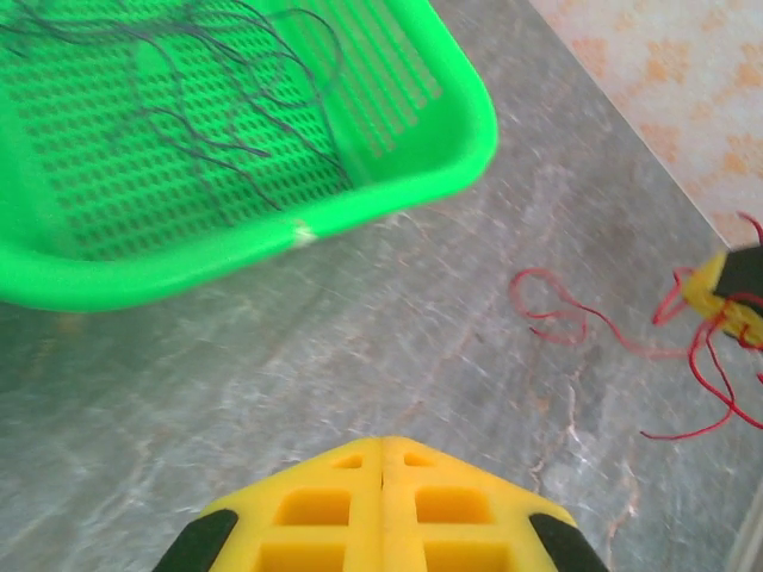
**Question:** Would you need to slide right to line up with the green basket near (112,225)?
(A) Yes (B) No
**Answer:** B

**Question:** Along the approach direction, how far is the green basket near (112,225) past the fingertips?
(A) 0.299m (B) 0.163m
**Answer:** B

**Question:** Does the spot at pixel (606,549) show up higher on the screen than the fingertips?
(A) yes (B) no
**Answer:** B

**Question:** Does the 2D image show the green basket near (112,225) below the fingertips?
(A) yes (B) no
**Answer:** B

